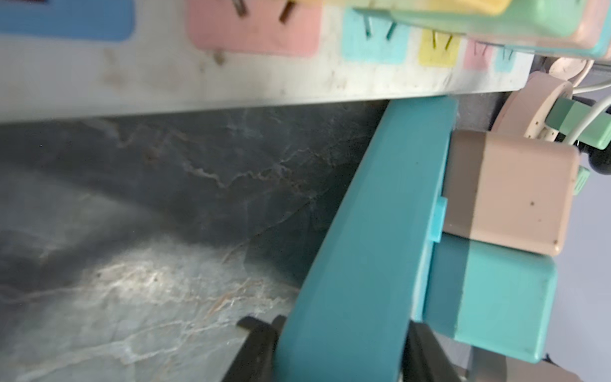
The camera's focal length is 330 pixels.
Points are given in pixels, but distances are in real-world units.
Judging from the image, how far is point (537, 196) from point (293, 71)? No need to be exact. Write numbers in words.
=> One hundred six millimetres.
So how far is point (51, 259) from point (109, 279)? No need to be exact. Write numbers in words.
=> Sixteen millimetres.
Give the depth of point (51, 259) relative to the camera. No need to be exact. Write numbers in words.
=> Eighty-eight millimetres.
